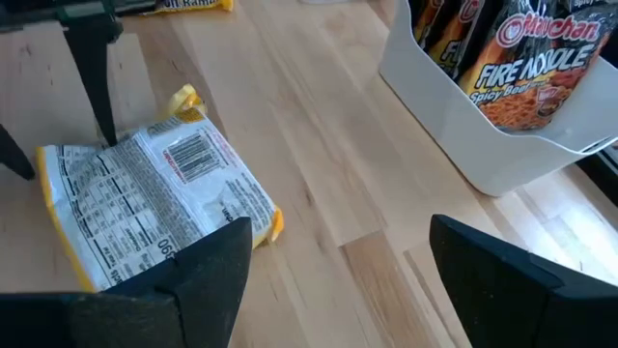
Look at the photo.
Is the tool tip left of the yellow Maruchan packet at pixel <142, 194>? no
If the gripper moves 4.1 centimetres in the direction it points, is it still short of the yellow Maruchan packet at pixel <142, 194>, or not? yes
